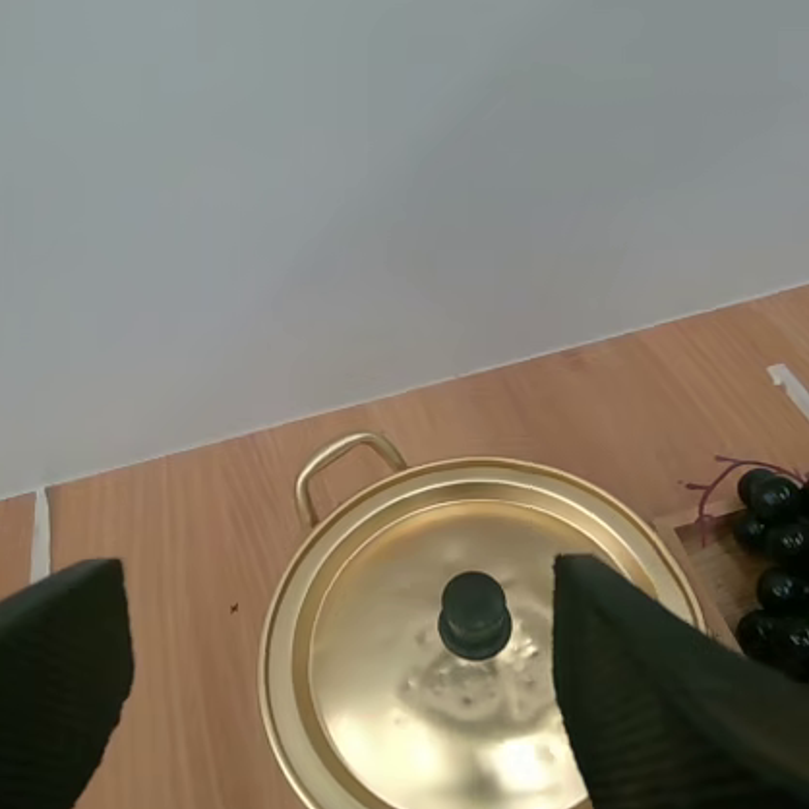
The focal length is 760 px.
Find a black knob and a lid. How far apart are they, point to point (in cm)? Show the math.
Black knob: at (473, 622), depth: about 26.9 cm
Lid: at (409, 705), depth: about 27.5 cm
Gap in the image plane: about 4.0 cm
Depth gap = 27.5 - 26.9 = 0.6 cm
Total distance = sqrt(gap in the image plane^2 + depth gap^2) = sqrt(4.0^2 + 0.6^2) = 4.0 cm
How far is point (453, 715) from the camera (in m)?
0.271
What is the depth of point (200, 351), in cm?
41.6
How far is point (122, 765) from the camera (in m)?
0.344
